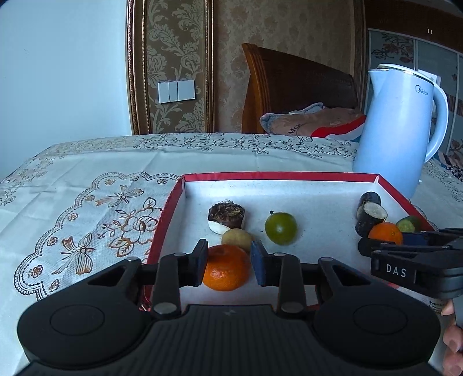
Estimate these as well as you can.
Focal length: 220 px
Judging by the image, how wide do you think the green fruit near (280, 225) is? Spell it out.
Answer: three centimetres
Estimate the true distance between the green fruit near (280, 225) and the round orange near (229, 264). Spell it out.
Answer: eight centimetres
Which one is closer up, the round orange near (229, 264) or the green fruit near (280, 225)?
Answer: the round orange
